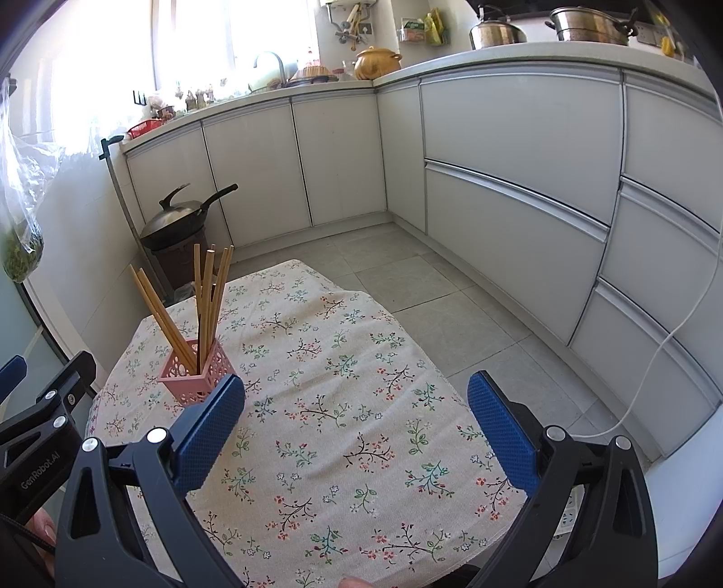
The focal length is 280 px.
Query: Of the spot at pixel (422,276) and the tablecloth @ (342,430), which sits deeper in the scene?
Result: the spot at pixel (422,276)
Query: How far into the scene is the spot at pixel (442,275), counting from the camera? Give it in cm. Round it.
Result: 103 centimeters
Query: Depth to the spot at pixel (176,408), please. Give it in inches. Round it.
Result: 14 inches
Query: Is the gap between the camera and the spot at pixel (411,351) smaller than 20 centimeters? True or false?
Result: false
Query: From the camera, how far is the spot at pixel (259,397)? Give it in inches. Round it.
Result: 14 inches
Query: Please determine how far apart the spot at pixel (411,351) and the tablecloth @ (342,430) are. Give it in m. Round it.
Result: 0.16 meters
